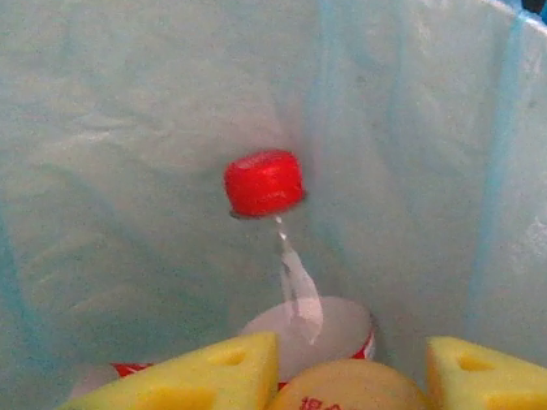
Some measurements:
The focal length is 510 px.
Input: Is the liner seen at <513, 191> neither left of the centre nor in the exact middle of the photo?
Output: yes
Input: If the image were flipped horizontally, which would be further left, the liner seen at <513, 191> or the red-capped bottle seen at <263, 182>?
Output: the liner
